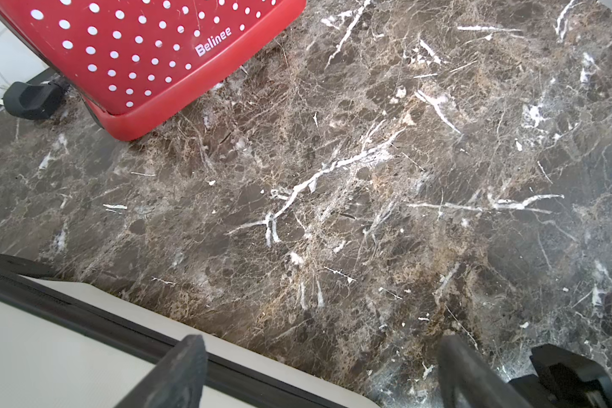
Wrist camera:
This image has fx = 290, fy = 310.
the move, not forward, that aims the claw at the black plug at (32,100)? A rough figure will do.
About 32 centimeters to the left and 3 centimeters up.

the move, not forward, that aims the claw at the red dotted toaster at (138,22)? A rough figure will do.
About 16 centimeters to the left and 10 centimeters up.

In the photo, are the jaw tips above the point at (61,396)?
Yes.

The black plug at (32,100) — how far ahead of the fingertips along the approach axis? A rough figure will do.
Around 26 centimeters to go.

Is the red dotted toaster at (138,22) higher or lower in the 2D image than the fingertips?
The red dotted toaster at (138,22) is higher in the 2D image.

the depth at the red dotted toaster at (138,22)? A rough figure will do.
That's 24 centimeters.

